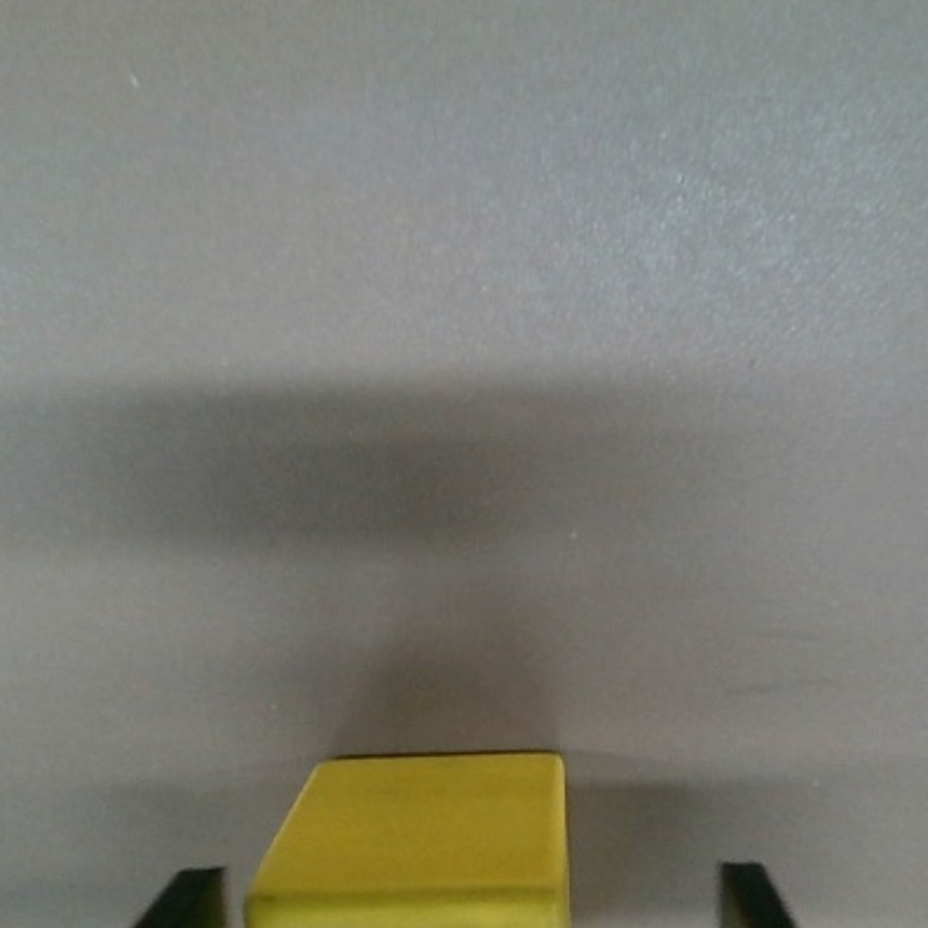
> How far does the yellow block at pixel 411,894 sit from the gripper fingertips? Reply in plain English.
The distance separating the yellow block at pixel 411,894 from the fingertips is 0.030 metres.
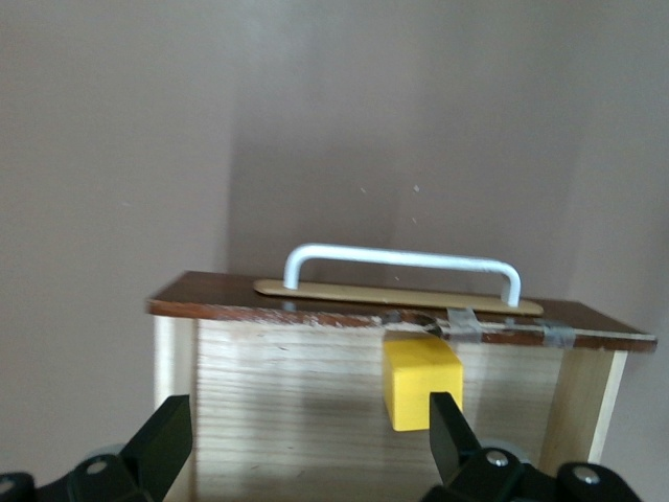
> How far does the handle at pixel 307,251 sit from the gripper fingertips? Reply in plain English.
The distance separating the handle at pixel 307,251 from the fingertips is 0.125 metres.
